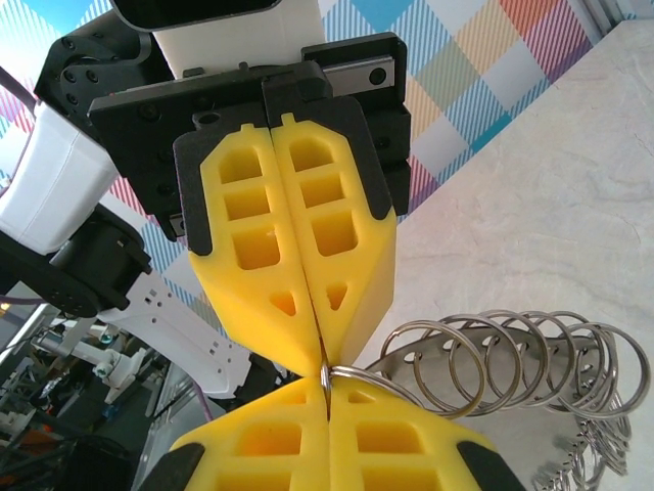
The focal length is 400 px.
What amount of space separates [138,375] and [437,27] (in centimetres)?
133.7

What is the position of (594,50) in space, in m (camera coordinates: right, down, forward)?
(0.436, -0.314, 0.637)

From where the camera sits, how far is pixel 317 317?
8.9cm

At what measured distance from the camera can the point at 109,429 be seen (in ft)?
11.86

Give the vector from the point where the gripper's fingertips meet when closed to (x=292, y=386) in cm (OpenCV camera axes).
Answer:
(-0.8, -0.6, -0.8)

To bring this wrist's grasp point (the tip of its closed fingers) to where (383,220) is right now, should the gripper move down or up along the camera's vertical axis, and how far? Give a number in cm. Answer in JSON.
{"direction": "up", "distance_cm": 4.1}

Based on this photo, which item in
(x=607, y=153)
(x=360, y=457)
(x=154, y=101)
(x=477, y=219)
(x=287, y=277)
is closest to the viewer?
(x=360, y=457)

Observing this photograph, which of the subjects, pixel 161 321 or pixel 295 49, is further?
pixel 161 321

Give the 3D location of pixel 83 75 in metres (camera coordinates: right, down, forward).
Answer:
(-0.124, -0.089, 0.207)

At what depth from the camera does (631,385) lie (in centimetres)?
32.4

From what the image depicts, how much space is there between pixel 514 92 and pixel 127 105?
0.78 metres

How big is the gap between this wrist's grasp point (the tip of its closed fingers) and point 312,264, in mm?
31

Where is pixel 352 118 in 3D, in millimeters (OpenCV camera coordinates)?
(8, -35, 110)

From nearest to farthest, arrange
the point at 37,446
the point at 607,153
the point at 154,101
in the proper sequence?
the point at 154,101 < the point at 607,153 < the point at 37,446

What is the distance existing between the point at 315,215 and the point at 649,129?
548 millimetres

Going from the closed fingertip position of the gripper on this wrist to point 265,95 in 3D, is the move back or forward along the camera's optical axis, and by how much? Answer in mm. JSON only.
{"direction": "forward", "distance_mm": 20}

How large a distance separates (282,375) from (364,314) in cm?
51.5

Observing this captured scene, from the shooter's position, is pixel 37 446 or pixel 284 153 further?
pixel 37 446

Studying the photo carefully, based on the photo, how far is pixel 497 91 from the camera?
725 mm

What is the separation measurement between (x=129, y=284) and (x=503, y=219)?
1.579 ft

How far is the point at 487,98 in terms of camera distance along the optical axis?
2.392 feet

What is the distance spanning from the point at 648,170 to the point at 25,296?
677 mm

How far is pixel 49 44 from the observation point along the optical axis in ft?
2.04

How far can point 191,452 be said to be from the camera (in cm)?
6.2

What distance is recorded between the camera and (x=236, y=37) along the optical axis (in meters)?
0.12

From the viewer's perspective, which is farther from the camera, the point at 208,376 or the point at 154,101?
the point at 208,376

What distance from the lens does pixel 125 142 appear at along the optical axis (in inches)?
4.81
